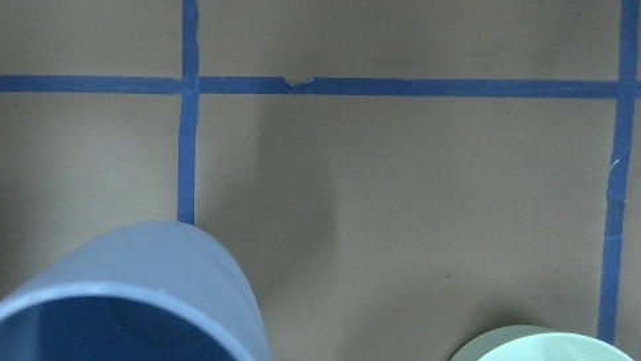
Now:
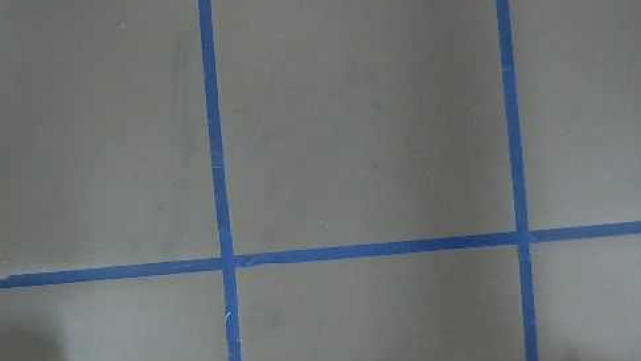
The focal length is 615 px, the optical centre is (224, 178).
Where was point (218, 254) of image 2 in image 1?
[615, 76]
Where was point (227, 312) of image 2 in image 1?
[614, 160]
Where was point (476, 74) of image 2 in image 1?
out of view
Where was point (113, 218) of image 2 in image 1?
[469, 10]
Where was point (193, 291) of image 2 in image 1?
[569, 125]
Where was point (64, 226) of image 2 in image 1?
[397, 15]
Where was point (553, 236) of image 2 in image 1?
out of view
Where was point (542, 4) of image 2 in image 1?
out of view
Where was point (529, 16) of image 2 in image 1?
out of view
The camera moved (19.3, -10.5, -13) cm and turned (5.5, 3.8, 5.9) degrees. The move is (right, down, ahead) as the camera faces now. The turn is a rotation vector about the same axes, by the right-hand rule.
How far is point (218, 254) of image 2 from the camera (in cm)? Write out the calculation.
In image 1: (615, 76)
Lens distortion: small
With the camera's turn undone = (615, 76) rotated by (-5.5, -3.8, -5.9) degrees = (546, 103)
Disparity in x = 546 - 218 = 328 px
Pixels from centre = 546 - 224 = 322 px
Depth = (focal length * move right - pixels from centre * move ahead) / disparity = (615 * 19.3 - 322 * (-13)) / 328 = (11869.5 - (-4186)) / 328 = 16055.5 / 328 = 48.9 cm
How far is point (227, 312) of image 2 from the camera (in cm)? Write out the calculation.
In image 1: (614, 160)
Lens distortion: small
With the camera's turn undone = (614, 160) rotated by (-5.5, -3.8, -5.9) degrees = (558, 182)
Disparity in x = 558 - 227 = 331 px
Pixels from centre = 558 - 224 = 334 px
Depth = (focal length * move right - pixels from centre * move ahead) / disparity = (615 * 19.3 - 334 * (-13)) / 331 = (11869.5 - (-4342)) / 331 = 16211.5 / 331 = 49.0 cm
